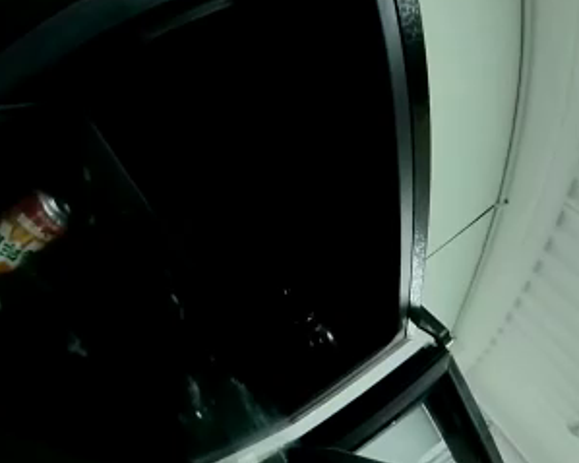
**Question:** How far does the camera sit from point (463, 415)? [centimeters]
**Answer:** Approximately 25.0 centimeters.

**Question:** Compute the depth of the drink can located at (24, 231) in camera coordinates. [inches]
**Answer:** Approximately 9.0 inches.

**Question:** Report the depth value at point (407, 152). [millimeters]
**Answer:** Approximately 179 millimeters.

